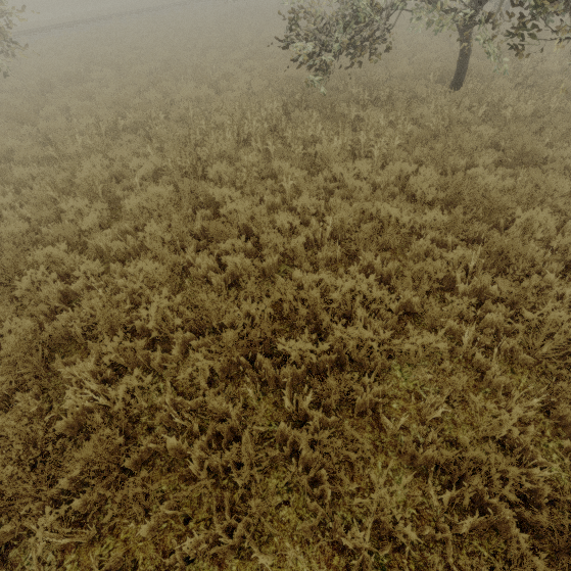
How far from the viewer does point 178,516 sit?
3086mm

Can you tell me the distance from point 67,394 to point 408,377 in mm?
3843

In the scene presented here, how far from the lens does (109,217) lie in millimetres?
6660

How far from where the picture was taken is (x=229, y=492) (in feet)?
10.5

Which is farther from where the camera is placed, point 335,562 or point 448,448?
point 448,448

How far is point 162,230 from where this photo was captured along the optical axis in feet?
18.3

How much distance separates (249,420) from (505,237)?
14.7 ft

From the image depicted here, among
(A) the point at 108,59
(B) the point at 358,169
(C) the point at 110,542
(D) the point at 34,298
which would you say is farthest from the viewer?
(A) the point at 108,59

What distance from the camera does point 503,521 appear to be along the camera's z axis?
109 inches

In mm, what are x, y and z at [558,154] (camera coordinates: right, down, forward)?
(5742, -2765, 6754)

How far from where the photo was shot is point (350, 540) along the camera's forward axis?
266 centimetres

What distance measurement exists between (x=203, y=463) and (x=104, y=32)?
105 ft

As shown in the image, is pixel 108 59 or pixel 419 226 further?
pixel 108 59

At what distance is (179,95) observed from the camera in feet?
34.9

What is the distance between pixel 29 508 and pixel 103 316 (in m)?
2.04

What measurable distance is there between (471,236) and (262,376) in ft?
13.2

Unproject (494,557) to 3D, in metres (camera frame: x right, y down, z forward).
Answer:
(1.70, 2.19, 2.76)

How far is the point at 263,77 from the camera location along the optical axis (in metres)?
11.7

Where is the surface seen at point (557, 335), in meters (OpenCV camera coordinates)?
(3.00, 0.54, 3.63)

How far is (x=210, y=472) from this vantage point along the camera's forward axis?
10.9 ft

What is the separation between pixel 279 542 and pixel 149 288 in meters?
3.63

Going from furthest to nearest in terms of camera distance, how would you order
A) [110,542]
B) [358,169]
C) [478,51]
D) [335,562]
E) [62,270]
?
[478,51] > [358,169] > [62,270] > [110,542] > [335,562]
